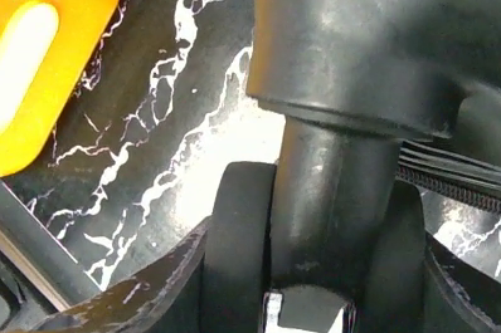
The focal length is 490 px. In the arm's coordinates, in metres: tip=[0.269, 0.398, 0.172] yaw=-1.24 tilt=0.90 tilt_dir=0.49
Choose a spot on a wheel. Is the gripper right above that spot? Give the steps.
Wheel: at (234, 285)
Spot straight below the gripper: (370, 203)
Error right in the picture ≈ -0.002 m
Error up in the picture ≈ -0.003 m
Picture right, in the arm's axes = (cos(yaw), sin(yaw)) = (cos(-1.24), sin(-1.24)) = (0.325, -0.946)
Picture up, in the arm's axes = (-sin(yaw), cos(yaw)) = (0.946, 0.325)
Move = error right · picture right + error up · picture up = -0.002 · (0.325, -0.946) + (-0.003) · (0.946, 0.325) = (-0.003, 0.001) m
Goal = tip + move = (0.269, 0.398) + (-0.003, 0.001) = (0.266, 0.399) m
Distance to move = √((-0.003)² + 0.001²) = 0.003 m
Lined up (within 0.02 m)? 0.003 < 0.02, so yes
